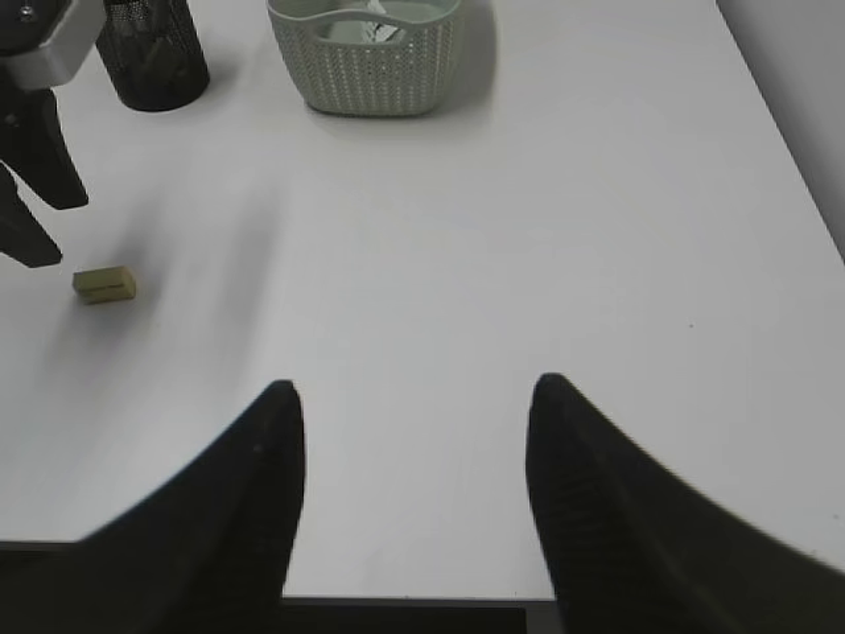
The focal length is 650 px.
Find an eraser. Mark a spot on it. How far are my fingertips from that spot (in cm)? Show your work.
Where the fingertips would meet: pixel (419, 428), depth ≈ 12.1 cm
Eraser: pixel (104, 283), depth ≈ 40.5 cm
Ahead = object depth - fingertip depth = 40.5 - 12.1 = 28.4 cm
Right of the fingertips ≈ -19.8 cm
Down from the fingertips ≈ -3.1 cm
Straight-line distance = √(ahead² + right² + down²) = √(28.4² + (-19.8)² + (-3.1)²) = 34.8 cm
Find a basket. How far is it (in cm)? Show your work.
Pixel: (363, 60)
Edges: (283, 58), (458, 58)
Span in pixels = 458 - 283 = 175 px
True span ≈ 13.4 cm
Distance = focal length · true span / span in pixels = 650 · 13.4 / 175 = 49.8 cm
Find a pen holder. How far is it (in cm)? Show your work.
Pixel: (152, 54)
Edges: (105, 65), (197, 37)
Span in pixels = √((197 - 105)² + (65 - 37)²) = 96 px
True span ≈ 7.5 cm
Distance = focal length · true span / span in pixels = 650 · 7.5 / 96 = 50.8 cm
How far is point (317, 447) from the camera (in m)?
0.354
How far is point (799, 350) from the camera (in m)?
0.383
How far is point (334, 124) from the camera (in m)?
0.523
